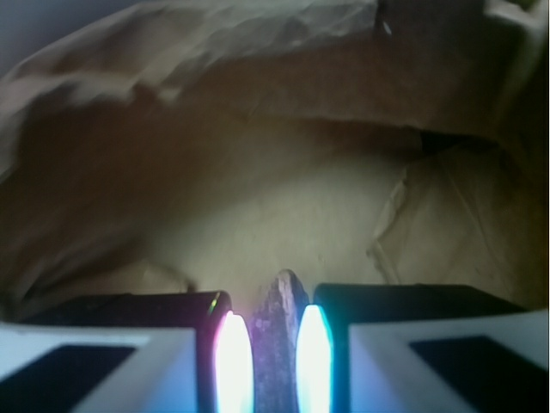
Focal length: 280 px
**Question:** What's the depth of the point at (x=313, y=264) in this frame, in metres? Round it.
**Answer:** About 0.14 metres

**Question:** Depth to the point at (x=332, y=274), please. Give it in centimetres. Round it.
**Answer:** About 14 centimetres

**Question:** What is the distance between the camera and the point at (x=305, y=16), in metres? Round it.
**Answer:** About 0.07 metres

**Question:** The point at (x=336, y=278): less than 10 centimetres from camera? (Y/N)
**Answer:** N

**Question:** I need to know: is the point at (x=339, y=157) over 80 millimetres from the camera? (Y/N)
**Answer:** Y

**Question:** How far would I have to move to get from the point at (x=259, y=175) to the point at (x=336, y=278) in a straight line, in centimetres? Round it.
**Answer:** About 7 centimetres

